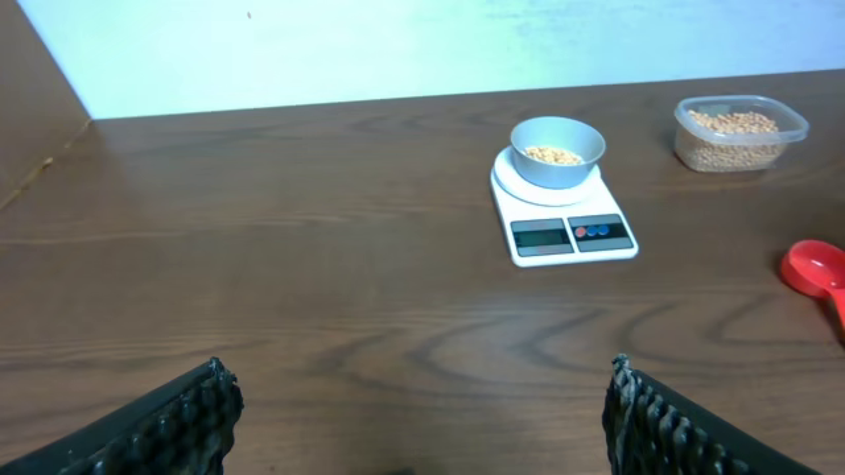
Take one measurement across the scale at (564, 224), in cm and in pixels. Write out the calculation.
Real span ≈ 15.2 cm
Edges: (498, 208), (613, 199)
Span in pixels = √((613 - 498)² + (208 - 199)²) = 115 px
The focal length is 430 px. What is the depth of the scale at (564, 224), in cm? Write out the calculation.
Distance = focal length × real span / span in pixels = 430 × 15.2 / 115 = 56.8 cm
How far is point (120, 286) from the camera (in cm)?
51.5
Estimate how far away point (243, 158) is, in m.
0.71
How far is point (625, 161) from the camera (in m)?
0.66
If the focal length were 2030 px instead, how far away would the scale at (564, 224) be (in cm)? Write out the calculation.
Distance = focal length × real span / span in pixels = 2030 × 15.2 / 115 = 268.3 cm
